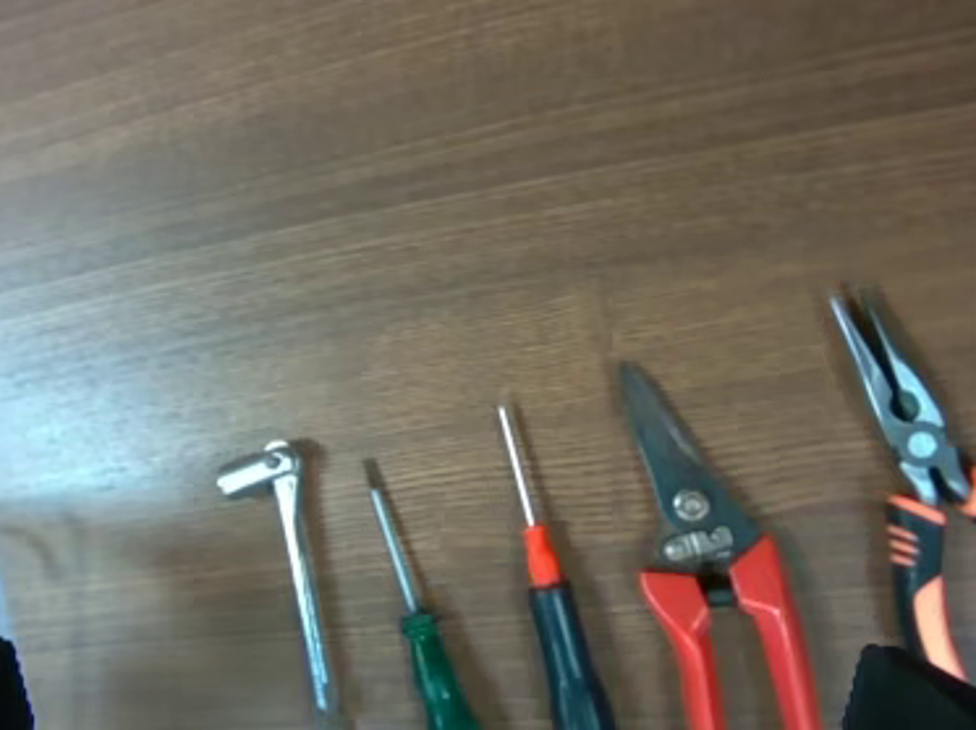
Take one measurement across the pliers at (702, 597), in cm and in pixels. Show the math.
Actual span ≈ 4.9 cm
Opposite edges: (652, 610), (787, 576)
Span in pixels = sqrt((787 - 652)^2 + (610 - 576)^2) = 139 px
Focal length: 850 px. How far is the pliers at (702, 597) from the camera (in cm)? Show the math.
Depth = focal length * actual span / span in pixels = 850 * 4.9 / 139 = 30.0 cm
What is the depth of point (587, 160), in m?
0.34
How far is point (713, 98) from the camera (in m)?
0.33
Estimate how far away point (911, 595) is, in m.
0.29
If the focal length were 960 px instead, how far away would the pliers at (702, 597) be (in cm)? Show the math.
Depth = focal length * actual span / span in pixels = 960 * 4.9 / 139 = 33.8 cm
